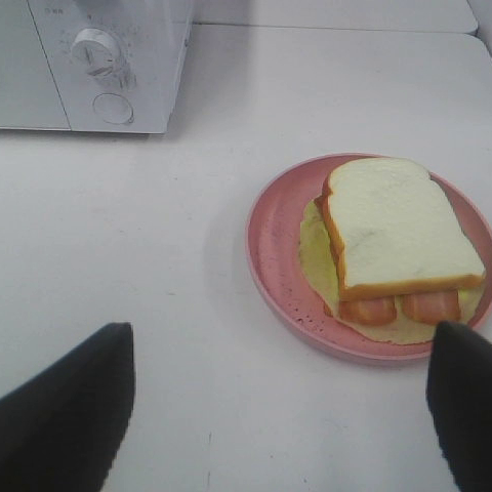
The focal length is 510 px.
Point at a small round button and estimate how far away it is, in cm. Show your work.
Pixel: (114, 108)
Edges: (93, 108), (132, 108)
Apparent size = 132 − 93 = 39 px
Real size ≈ 3.6 cm
Depth = focal length × real size ÷ apparent size = 510 × 3.6 ÷ 39 = 47.1 cm
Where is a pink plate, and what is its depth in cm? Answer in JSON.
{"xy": [276, 215], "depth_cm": 45.5}
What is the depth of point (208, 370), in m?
0.37
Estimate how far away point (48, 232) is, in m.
0.45
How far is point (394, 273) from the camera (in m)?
0.37
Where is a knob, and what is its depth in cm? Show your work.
Pixel: (95, 50)
Edges: (83, 64), (114, 37)
Apparent size = √((114 − 83)² + (64 − 37)²) = 41 px
Real size ≈ 3.4 cm
Depth = focal length × real size ÷ apparent size = 510 × 3.4 ÷ 41 = 42.3 cm
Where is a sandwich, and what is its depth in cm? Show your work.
Pixel: (394, 269)
Edges: (315, 292), (456, 215)
Apparent size = √((456 − 315)² + (292 − 215)²) = 161 px
Real size ≈ 12.8 cm
Depth = focal length × real size ÷ apparent size = 510 × 12.8 ÷ 161 = 40.5 cm
